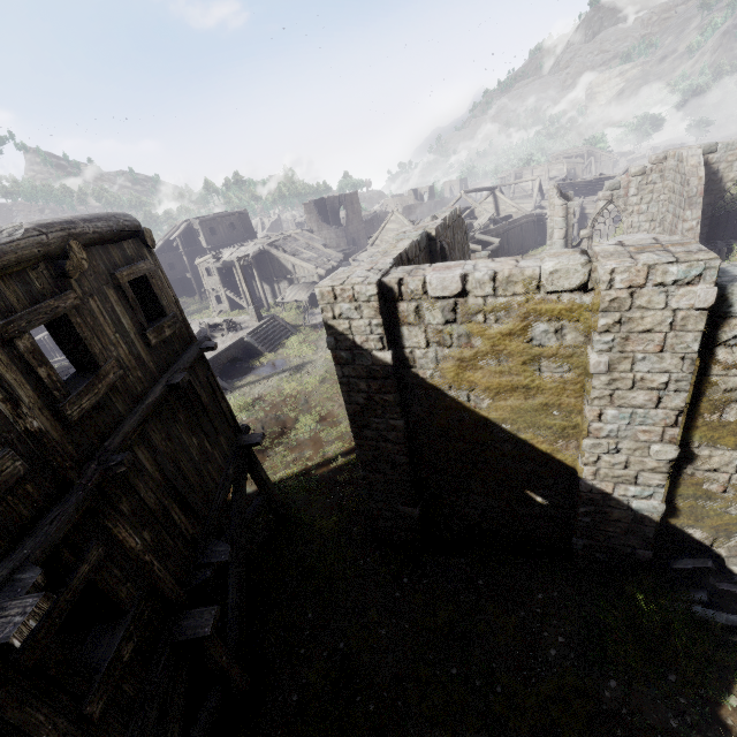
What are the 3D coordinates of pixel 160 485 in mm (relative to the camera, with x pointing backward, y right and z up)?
(-6266, -3534, -1987)

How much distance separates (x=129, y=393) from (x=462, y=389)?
5.92 m

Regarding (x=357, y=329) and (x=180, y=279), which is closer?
(x=357, y=329)

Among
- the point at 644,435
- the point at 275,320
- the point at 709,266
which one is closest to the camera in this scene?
the point at 709,266

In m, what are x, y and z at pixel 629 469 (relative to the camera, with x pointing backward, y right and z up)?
(-6.48, 4.59, -1.77)

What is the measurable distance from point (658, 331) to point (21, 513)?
8.30 meters

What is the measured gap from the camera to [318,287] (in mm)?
7016

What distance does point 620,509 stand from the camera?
6.96m

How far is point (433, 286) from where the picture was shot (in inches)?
252

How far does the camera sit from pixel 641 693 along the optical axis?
19.4ft

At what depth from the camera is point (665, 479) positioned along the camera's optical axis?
20.8 feet

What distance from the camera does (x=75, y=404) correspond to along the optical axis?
4.91 metres

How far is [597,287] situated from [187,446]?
7.73m

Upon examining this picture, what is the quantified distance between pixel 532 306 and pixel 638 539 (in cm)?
516

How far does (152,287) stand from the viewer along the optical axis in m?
7.35

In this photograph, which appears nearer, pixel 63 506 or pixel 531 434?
pixel 63 506

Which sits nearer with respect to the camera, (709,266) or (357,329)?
(709,266)

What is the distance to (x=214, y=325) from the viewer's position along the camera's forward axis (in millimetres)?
26703

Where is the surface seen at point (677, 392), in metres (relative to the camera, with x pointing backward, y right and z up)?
(-5.57, 4.68, -0.36)

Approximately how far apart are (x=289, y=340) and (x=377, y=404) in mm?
19790

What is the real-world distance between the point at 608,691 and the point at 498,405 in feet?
16.2

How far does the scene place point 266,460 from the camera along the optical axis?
52.5ft

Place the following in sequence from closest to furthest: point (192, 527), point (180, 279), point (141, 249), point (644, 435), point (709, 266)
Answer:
point (709, 266), point (644, 435), point (192, 527), point (141, 249), point (180, 279)
